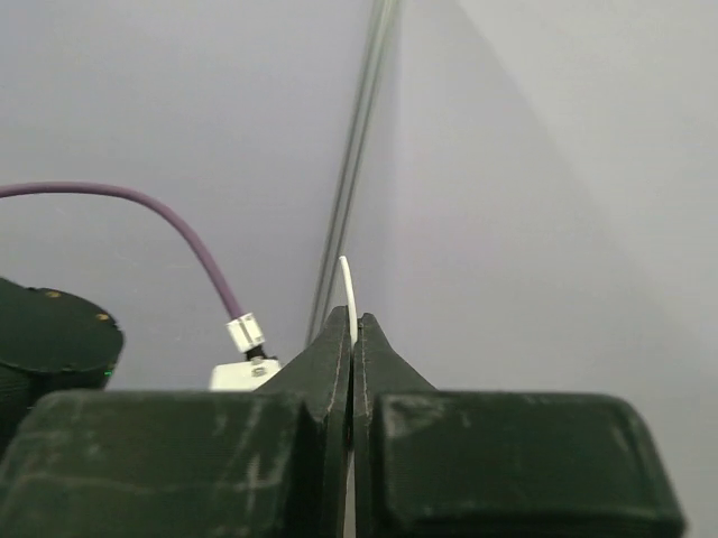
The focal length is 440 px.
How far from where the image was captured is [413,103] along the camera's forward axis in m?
0.760

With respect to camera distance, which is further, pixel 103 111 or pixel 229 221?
pixel 229 221

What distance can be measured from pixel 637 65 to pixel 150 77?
61.7 cm

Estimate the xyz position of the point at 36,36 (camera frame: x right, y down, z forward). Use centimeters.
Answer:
(-36.6, -26.2, 49.2)

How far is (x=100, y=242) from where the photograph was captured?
614mm

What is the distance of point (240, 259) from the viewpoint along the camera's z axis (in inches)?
30.74

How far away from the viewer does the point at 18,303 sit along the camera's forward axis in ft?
0.564

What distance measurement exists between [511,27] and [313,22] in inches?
12.24

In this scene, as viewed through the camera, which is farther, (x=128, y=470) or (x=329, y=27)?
(x=329, y=27)

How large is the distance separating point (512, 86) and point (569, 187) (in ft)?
0.566

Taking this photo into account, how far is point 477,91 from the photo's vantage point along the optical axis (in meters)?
0.672

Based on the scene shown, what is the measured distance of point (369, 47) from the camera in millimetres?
773

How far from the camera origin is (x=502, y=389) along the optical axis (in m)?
0.678

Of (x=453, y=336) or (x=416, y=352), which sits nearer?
(x=453, y=336)

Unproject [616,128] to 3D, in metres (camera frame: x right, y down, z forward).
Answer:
(0.320, -0.176, 0.544)

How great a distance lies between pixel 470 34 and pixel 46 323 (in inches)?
27.41

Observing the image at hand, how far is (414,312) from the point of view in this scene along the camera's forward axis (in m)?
0.788
